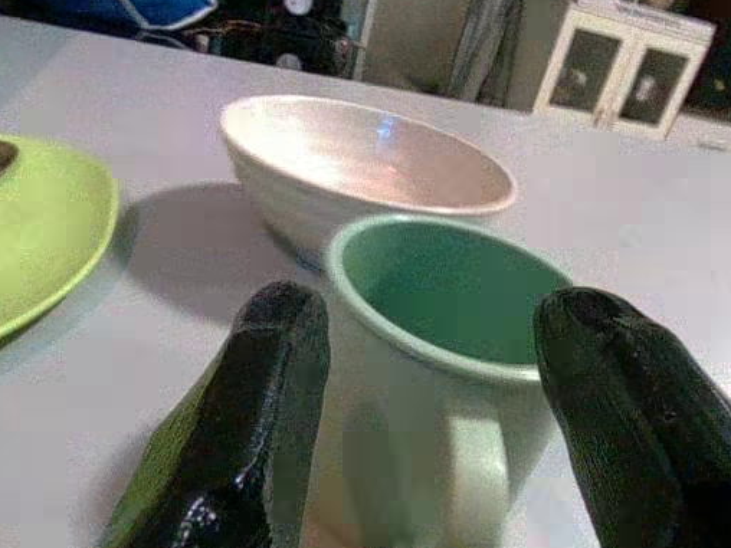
> Q: distance between the spot at (422,384) and the spot at (420,466) in mm? A rough figure will do. Answer in JSON.
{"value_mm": 21}
> Q: distance between the spot at (665,373) and the mug at (432,358) in mm? A rough figure will do. Answer in JSON.
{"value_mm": 64}
> Q: distance between the spot at (315,36) and the spot at (479,544) in mm? A rough figure will do. Answer in JSON.
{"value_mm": 1059}
> Q: distance between the spot at (443,394) and the spot at (79,473) in mm? A rough figure will do. Answer in JSON.
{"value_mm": 111}
> Taking the spot at (479,544) as the closer one, how much farther is the spot at (79,473) in mm? A rough figure will do. Answer in JSON.
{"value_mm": 57}
> From where the camera is, is the spot at (315,36) the more distant one compared to the mug at (432,358)? Answer in JSON.
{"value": true}
> The spot at (420,466) — depth in mm? A rough figure will do. Answer in JSON.
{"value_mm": 137}
